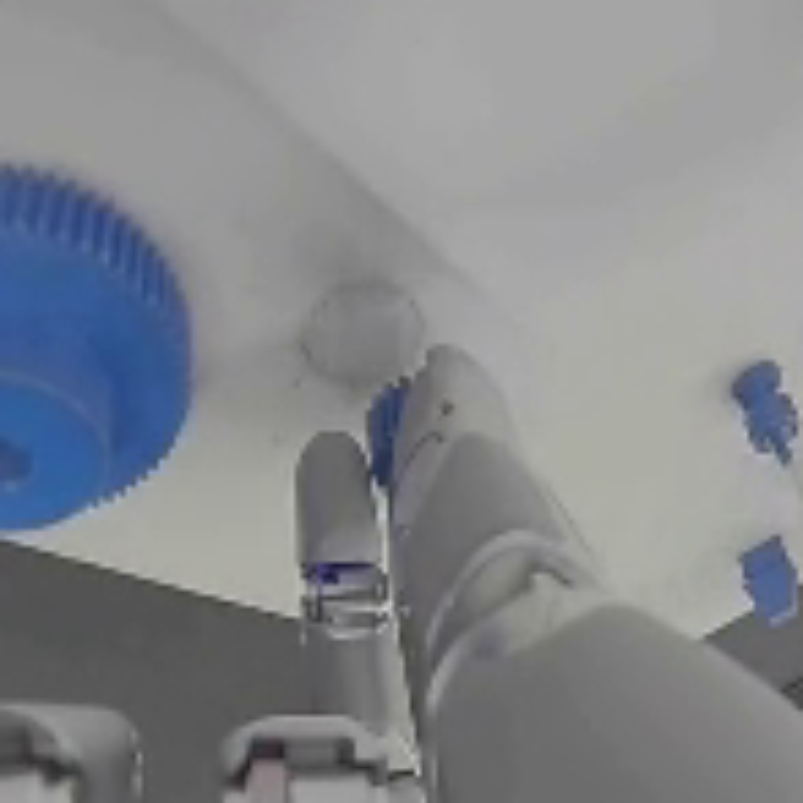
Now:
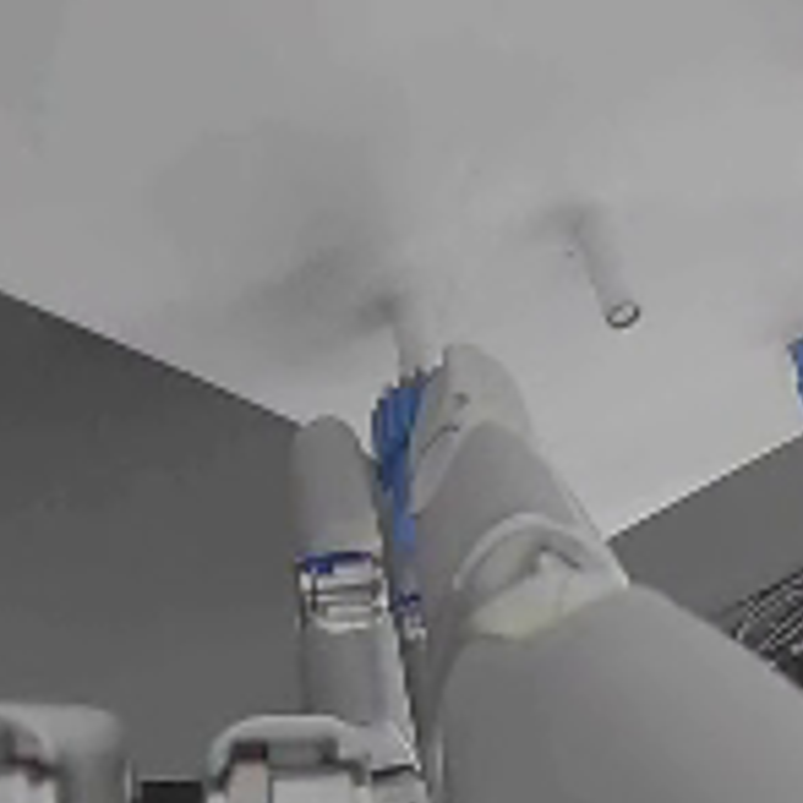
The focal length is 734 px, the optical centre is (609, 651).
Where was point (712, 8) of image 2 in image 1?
[636, 417]
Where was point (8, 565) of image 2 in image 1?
[172, 725]
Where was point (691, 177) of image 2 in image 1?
[639, 491]
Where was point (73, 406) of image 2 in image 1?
[238, 640]
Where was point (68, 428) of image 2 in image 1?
[232, 651]
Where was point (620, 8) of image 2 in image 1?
[577, 432]
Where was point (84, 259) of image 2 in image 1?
[260, 577]
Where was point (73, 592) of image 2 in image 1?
[215, 739]
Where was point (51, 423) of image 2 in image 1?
[222, 648]
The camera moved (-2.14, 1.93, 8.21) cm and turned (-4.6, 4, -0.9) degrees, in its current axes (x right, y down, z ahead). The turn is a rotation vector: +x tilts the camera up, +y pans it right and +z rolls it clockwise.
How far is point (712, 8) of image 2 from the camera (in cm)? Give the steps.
In image 1: (636, 417)
Lens distortion: too large to triangulate
Depth by eye ≈ 10.0 cm
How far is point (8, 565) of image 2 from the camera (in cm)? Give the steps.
In image 1: (172, 725)
Lens distortion: too large to triangulate
Depth by eye ≈ 16.3 cm
